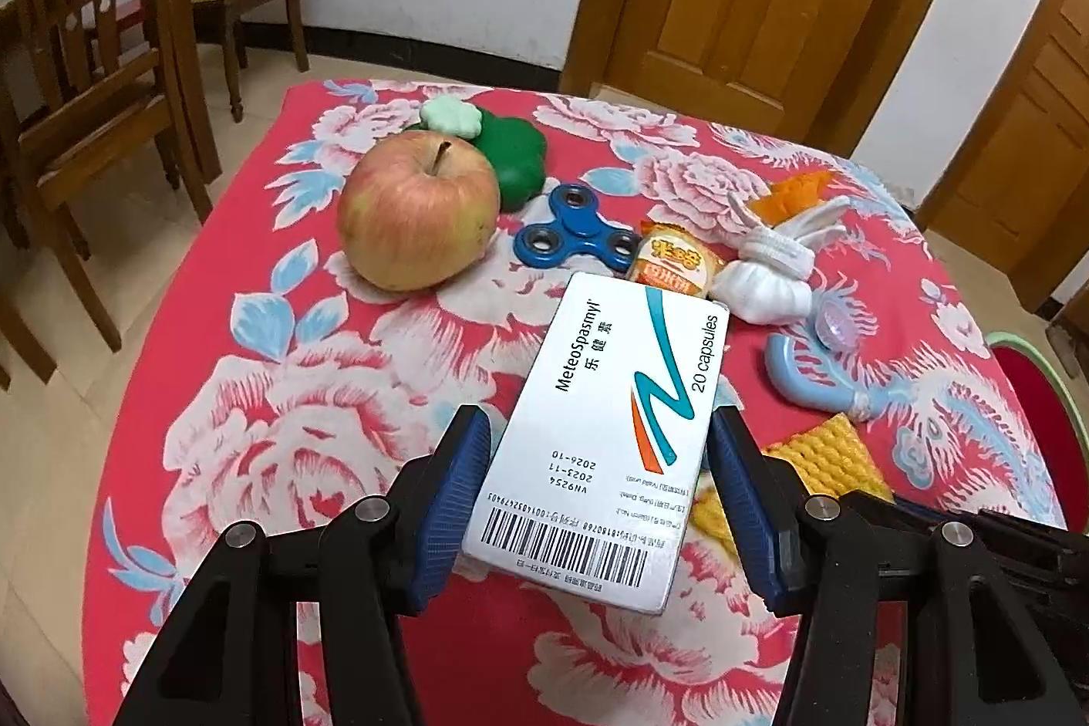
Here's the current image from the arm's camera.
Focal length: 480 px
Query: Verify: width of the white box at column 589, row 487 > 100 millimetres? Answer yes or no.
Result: No.
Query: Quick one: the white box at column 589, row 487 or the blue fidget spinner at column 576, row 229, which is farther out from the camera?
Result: The blue fidget spinner.
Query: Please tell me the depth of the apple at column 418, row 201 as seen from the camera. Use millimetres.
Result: About 173 millimetres.
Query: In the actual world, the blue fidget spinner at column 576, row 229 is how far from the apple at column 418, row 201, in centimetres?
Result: About 10.1 centimetres.
